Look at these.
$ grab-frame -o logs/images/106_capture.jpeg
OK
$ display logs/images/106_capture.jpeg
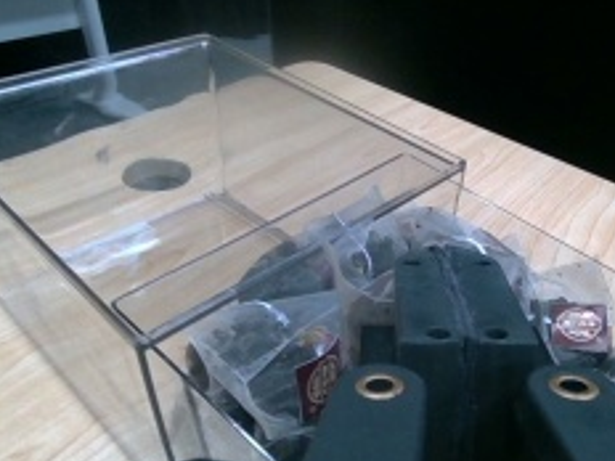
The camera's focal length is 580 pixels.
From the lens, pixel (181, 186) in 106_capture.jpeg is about 39.3 centimetres away.
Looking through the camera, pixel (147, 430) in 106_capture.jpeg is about 20.0 centimetres away.
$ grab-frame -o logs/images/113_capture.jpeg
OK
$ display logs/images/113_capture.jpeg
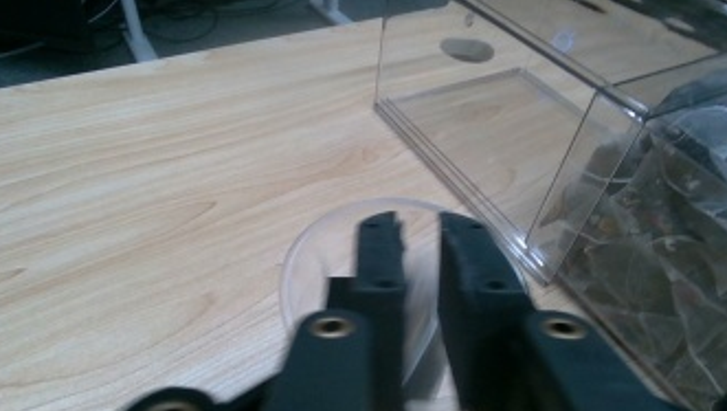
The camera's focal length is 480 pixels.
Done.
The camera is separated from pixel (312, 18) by 184.1 centimetres.
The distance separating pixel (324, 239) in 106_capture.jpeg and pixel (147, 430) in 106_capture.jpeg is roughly 8.9 centimetres.
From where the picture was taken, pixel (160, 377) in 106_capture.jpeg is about 17.0 centimetres away.
